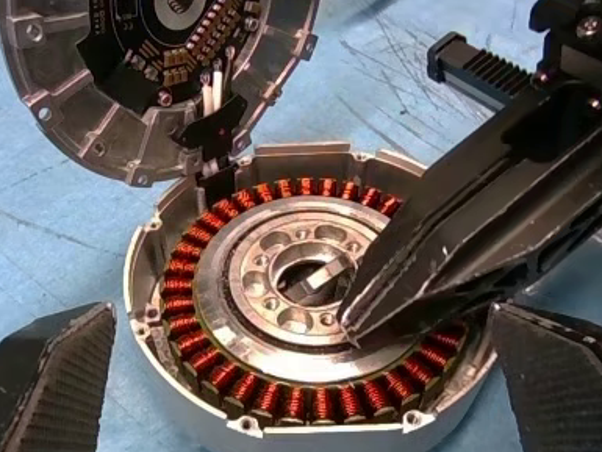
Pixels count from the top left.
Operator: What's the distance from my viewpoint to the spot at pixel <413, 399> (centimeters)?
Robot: 12.9
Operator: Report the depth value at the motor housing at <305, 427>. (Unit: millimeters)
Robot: 119
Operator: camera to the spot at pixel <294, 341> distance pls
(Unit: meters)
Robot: 0.133
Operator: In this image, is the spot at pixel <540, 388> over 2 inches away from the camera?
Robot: Yes
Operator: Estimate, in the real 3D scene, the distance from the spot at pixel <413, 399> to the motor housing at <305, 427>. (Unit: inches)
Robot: 1.0
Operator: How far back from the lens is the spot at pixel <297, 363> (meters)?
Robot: 0.130
